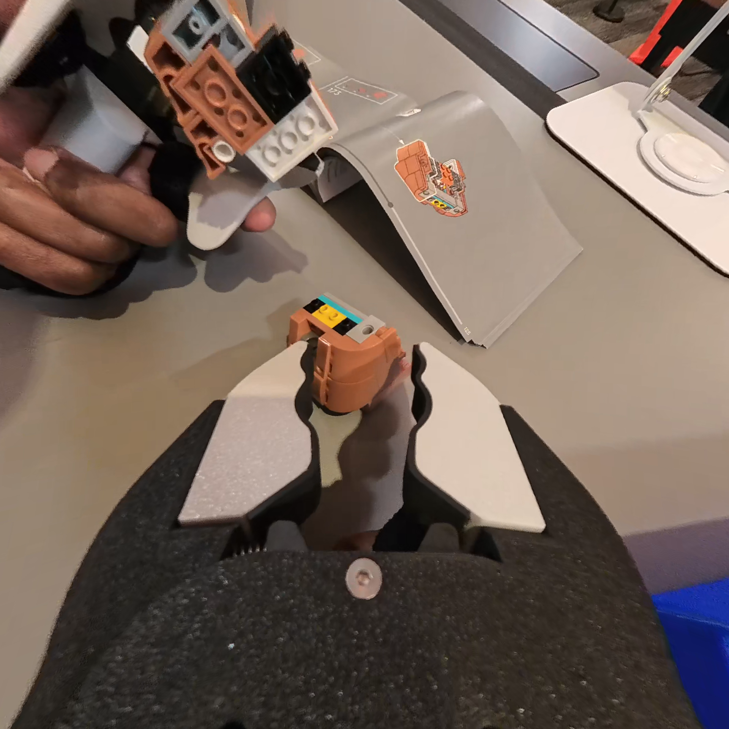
The 3D distance between the spot at pixel <467, 534> and the spot at pixel <634, 269> comes to twenty-seven centimetres.
The camera is separated from the spot at pixel <536, 468> by seven centimetres.
From the viewpoint of this photo, the spot at pixel <177, 248> is twenty centimetres away.
The distance between the lens and the spot at pixel <693, 33> is one hundred two centimetres.
From the look of it, the spot at pixel <634, 269> is twenty-three centimetres from the camera.
Given the spot at pixel <714, 219> and the spot at pixel <467, 534>, the farther one from the lens is the spot at pixel <714, 219>.
